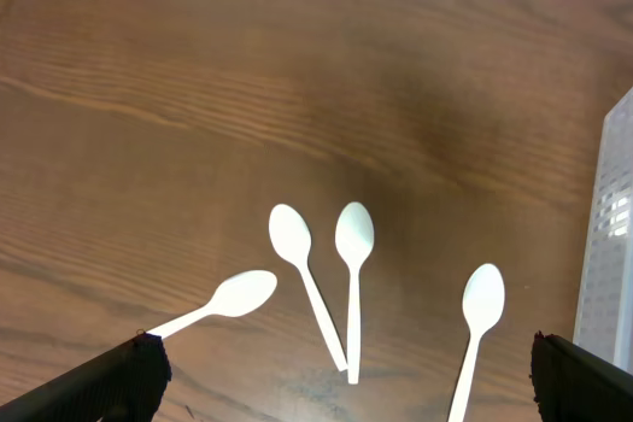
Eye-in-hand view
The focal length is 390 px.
Prompt: Which way is the white plastic spoon near (288, 230), left or right of the gripper jaws?
Response: left

Prompt: is the spoon handle near (315, 299) on the gripper's right side
Answer yes or no.
Response: No.

Prompt: How far away does the spoon handle near (315, 299) sit from the point where this was shot (inches)? Leave out the unit.
Response: 14.5

Prompt: Approach-axis distance from fingertips to the white plastic spoon near (288, 230), please. Report lengths in inches. Leave out the unit.
Response: 10.7

